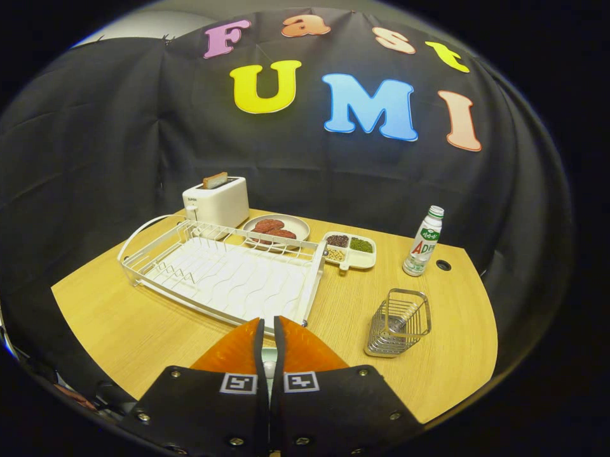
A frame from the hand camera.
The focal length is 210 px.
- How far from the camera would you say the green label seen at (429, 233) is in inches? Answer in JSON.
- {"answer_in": 16.6}
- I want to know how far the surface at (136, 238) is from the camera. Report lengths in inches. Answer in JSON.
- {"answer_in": 21.3}
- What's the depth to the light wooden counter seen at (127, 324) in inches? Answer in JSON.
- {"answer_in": 9.7}
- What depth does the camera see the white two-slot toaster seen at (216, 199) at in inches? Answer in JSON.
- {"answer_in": 20.4}
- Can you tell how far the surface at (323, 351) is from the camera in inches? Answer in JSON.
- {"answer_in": 3.5}
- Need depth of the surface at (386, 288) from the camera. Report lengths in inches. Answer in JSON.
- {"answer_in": 17.0}
